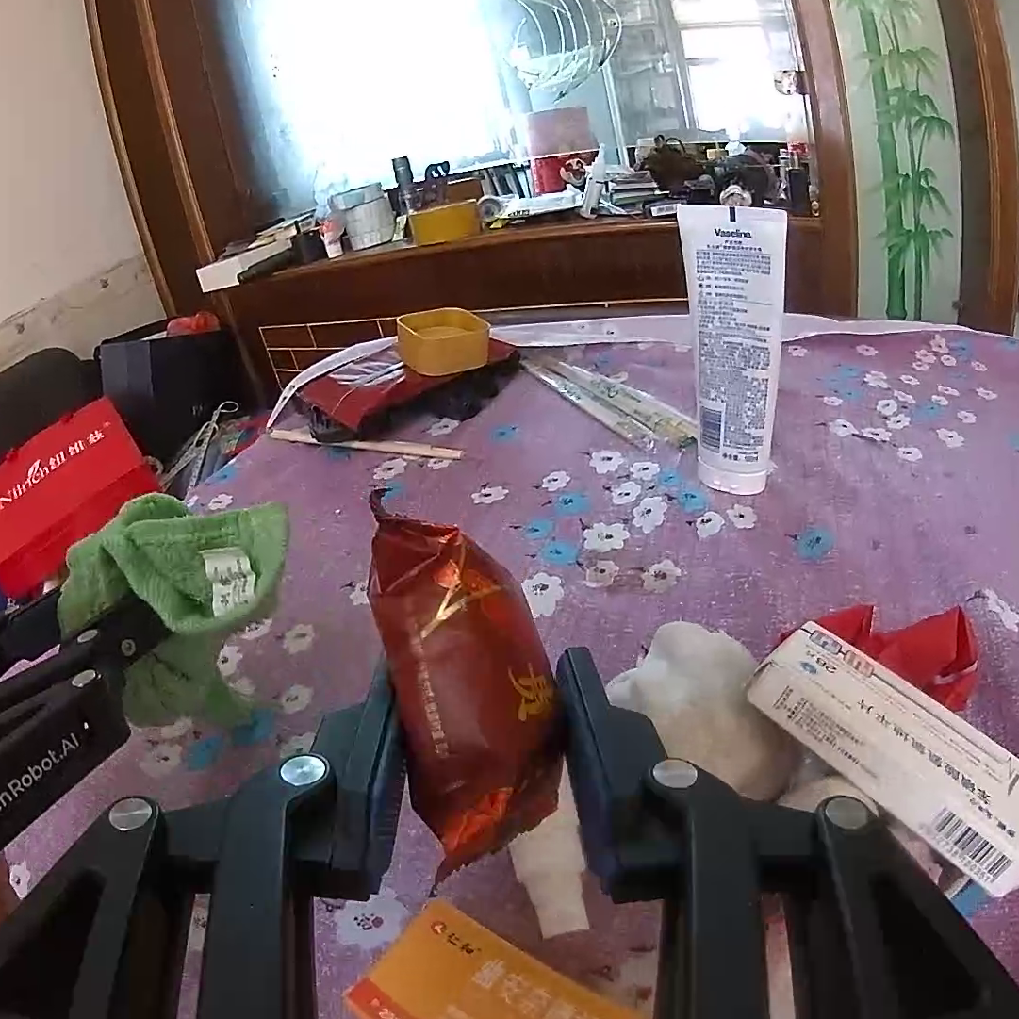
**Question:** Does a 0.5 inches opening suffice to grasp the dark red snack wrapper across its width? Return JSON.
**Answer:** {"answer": false}

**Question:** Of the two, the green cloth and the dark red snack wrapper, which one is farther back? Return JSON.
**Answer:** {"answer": "green cloth"}

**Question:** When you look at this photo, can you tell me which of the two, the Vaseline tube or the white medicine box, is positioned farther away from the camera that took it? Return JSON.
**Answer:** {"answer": "Vaseline tube"}

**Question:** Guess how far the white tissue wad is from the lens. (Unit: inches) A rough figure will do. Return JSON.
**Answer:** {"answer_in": 6}

